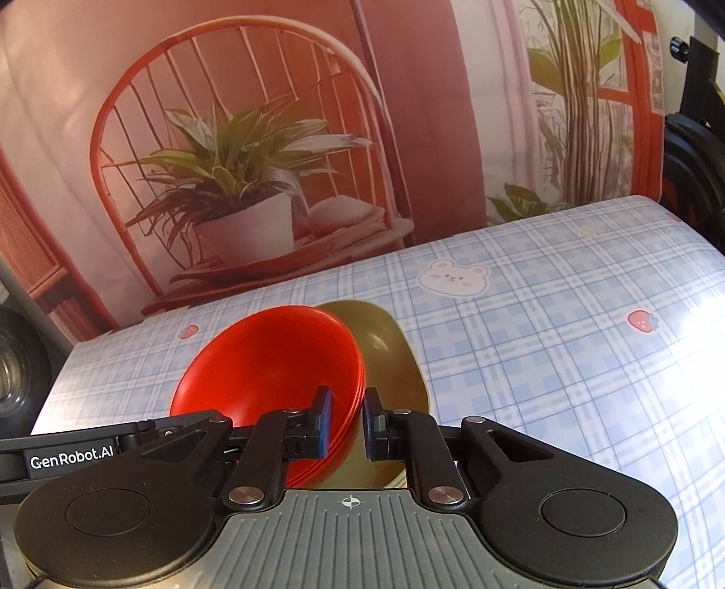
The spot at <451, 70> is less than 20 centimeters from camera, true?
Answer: No.
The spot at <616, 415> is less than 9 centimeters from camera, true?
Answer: No.
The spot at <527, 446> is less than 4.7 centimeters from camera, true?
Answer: No.
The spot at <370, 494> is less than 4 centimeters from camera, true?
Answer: No.
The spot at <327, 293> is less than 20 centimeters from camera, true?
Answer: No.
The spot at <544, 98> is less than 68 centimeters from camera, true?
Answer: Yes.
